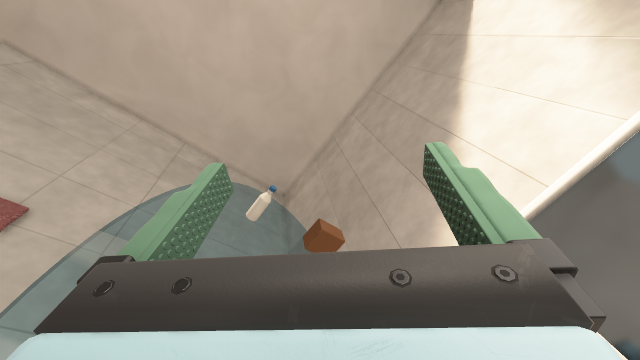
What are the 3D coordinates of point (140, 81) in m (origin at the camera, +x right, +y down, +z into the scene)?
(-1.532, -0.841, 2.285)

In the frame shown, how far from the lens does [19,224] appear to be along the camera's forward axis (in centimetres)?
117.6

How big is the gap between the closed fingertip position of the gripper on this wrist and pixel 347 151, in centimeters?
224.0

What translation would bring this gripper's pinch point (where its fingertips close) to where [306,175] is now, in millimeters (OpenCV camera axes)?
(-145, -41, 2702)

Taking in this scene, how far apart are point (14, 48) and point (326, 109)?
8.182 ft

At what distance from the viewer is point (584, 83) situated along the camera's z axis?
3.407 ft

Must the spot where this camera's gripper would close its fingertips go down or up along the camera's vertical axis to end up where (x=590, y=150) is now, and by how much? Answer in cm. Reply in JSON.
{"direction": "up", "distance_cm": 9.4}

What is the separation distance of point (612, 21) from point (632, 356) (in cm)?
122.6

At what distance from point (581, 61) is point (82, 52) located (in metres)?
3.170

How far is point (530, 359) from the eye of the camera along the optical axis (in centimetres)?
4.1

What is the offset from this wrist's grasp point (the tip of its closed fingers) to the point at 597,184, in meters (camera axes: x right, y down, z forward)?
(0.832, 0.020, 0.652)

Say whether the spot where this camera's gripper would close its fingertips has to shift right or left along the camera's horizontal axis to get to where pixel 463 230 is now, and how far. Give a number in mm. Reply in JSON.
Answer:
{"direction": "right", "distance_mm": 52}

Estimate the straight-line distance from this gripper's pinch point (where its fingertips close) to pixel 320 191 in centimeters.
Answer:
224.8

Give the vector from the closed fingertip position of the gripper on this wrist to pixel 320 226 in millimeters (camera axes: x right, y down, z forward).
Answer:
(1, 197, 945)

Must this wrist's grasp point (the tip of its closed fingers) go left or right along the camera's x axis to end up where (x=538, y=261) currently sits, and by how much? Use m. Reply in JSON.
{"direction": "right", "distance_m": 0.045}

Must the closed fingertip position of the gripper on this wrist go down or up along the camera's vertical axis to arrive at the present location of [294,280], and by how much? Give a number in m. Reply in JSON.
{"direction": "down", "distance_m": 0.029}

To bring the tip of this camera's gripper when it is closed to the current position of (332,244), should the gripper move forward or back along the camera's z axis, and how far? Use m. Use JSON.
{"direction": "forward", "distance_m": 0.971}

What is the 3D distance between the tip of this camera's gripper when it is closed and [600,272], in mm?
958

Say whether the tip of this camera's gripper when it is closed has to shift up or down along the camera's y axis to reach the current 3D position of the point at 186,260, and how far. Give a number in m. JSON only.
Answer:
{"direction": "down", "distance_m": 0.028}

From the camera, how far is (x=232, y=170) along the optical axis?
9.137ft
